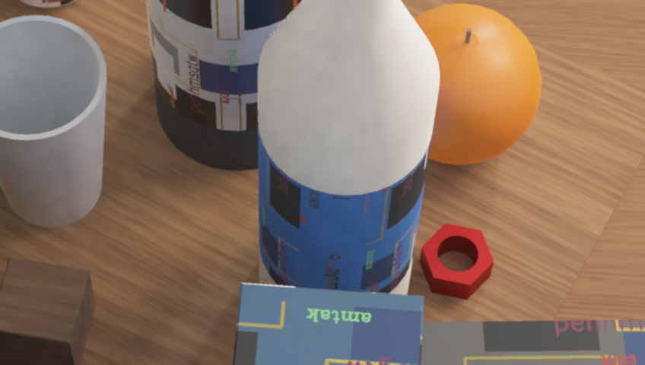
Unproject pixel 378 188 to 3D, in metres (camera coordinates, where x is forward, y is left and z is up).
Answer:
(0.736, -0.024, -0.002)

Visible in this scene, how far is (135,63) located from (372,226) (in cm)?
23.7

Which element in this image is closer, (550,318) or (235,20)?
(235,20)

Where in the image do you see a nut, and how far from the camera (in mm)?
(464, 245), 886 mm

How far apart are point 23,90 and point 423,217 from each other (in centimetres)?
21.5

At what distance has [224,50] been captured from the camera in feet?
2.690

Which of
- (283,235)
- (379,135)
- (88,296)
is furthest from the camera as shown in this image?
(88,296)

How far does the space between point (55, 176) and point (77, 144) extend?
2.6cm

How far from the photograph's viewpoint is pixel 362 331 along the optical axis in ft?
2.142

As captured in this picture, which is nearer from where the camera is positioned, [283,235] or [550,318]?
[283,235]

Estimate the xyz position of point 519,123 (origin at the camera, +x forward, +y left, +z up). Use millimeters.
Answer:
(879, -100, 30)

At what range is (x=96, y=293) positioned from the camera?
0.876 metres

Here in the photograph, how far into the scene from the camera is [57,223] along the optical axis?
0.891 meters

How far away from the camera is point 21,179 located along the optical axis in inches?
33.19

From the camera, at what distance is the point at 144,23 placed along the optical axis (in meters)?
0.962

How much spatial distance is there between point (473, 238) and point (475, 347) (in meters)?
0.098

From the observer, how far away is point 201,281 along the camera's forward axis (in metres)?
0.881

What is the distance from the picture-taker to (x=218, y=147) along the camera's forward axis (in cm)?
89.6
